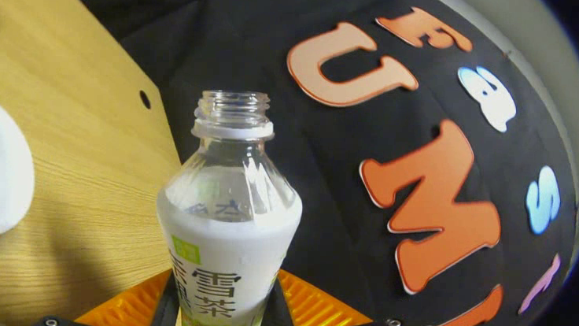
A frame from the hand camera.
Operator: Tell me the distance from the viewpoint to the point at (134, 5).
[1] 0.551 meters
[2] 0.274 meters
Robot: [1] 0.551 meters
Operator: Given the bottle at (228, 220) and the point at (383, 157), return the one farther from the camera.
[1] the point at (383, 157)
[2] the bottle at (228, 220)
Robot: [1] the point at (383, 157)
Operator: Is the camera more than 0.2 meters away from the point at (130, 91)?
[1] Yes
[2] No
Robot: [1] Yes
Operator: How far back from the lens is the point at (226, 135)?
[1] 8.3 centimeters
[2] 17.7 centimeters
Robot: [1] 8.3 centimeters
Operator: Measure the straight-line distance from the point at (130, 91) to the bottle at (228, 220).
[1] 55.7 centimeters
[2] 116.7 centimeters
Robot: [1] 55.7 centimeters
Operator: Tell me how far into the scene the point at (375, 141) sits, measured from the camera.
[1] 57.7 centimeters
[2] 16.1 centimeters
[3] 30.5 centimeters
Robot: [1] 57.7 centimeters
